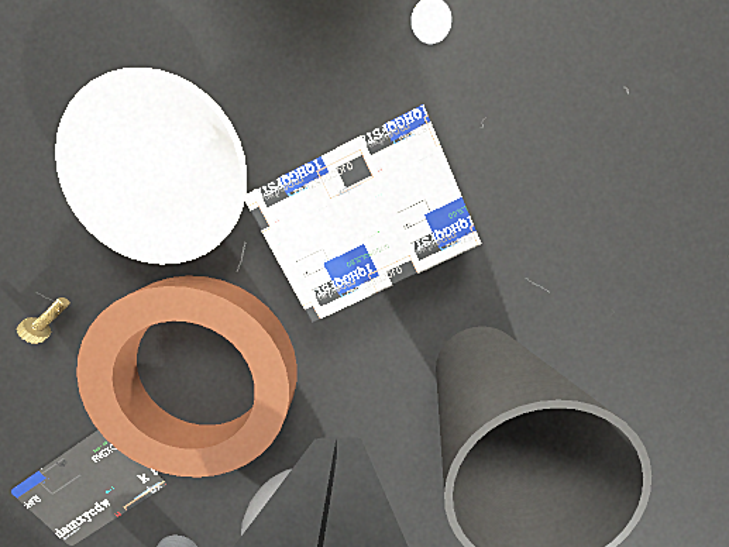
How far is the coin at pixel (430, 20) from me, looking through this camera?
Roughly 21.1 cm
Need depth of the box at pixel (364, 214) from the camera.
Roughly 20.4 cm
farther from camera: the spot at pixel (16, 162) or the card at pixel (86, 488)?
The card at pixel (86, 488)
From the camera's viewpoint, is the cup at pixel (532, 461) closer in than the bolt at pixel (41, 323)?
Yes
How much distance separates the camera from the bowl at pixel (151, 165)?
Roughly 22.7 cm
Next, the distance between the box at pixel (364, 214) and the cup at pixel (532, 461).
Roughly 14.5 cm
Please compare the spot at pixel (332, 346) and the spot at pixel (519, 65) and say which is nearer to the camera.
The spot at pixel (519, 65)
What depth would a depth sensor at the camera report for the spot at pixel (537, 350)?
Roughly 24.7 cm
